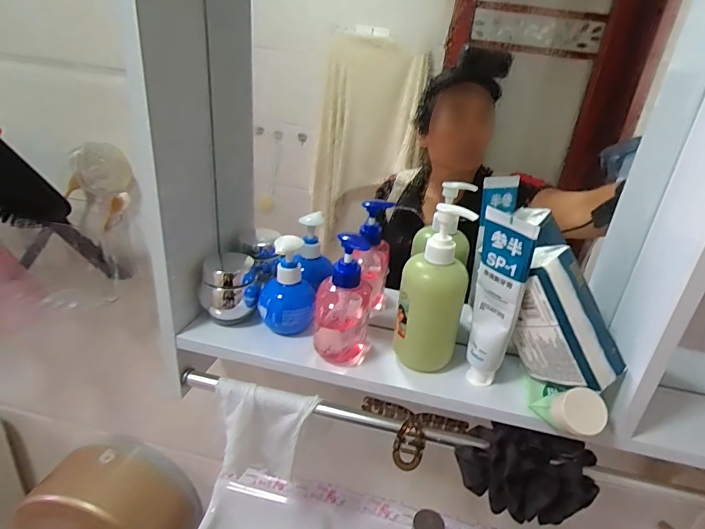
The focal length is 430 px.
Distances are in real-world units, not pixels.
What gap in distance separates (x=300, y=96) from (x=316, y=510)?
5.668ft

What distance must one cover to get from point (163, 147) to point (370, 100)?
5.510 ft

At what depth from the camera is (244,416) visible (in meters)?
0.534

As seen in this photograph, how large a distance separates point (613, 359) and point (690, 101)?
0.256 metres

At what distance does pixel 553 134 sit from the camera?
192.1 centimetres

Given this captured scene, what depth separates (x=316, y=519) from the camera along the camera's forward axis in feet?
2.377

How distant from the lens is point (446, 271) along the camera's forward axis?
1.455 ft

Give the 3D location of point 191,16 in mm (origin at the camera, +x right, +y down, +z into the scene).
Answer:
(-156, -242, 435)

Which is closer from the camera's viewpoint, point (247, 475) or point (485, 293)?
point (485, 293)

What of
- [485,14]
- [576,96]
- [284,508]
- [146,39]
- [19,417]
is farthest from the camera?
[576,96]

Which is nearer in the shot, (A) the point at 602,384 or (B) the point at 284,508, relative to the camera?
(A) the point at 602,384

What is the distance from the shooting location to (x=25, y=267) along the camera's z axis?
628 millimetres

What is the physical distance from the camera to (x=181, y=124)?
45.5 centimetres

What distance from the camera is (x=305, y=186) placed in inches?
87.72

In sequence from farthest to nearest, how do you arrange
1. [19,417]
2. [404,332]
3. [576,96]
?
[576,96]
[19,417]
[404,332]

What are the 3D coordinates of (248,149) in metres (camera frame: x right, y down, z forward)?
(-0.138, -0.155, 0.593)

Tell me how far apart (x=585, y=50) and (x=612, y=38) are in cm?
9.7

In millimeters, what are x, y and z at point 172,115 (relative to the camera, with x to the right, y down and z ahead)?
(-175, -146, 439)

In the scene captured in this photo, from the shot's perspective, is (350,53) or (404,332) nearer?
(404,332)

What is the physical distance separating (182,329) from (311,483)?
37.7 centimetres

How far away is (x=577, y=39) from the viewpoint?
159.5 cm

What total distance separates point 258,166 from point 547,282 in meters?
1.844

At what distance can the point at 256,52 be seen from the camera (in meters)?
1.741
